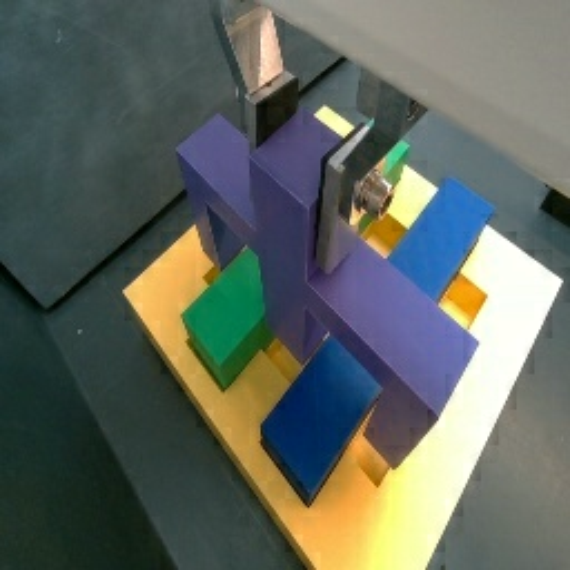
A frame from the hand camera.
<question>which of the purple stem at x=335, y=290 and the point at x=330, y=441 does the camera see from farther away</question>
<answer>The point at x=330, y=441.</answer>
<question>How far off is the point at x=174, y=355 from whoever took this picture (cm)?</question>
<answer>23.5 cm.</answer>
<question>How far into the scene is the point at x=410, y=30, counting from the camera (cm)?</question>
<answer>6.2 cm.</answer>
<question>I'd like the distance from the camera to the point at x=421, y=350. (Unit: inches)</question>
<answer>5.3 in.</answer>
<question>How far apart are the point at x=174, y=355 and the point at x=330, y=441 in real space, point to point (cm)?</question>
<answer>11.4 cm.</answer>
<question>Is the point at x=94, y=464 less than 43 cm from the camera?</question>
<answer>Yes.</answer>
